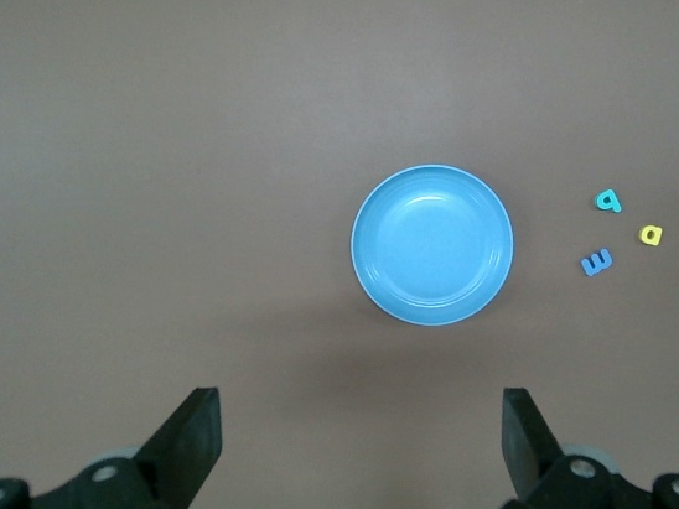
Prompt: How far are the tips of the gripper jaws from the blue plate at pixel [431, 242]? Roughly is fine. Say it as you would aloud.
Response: Eighteen inches

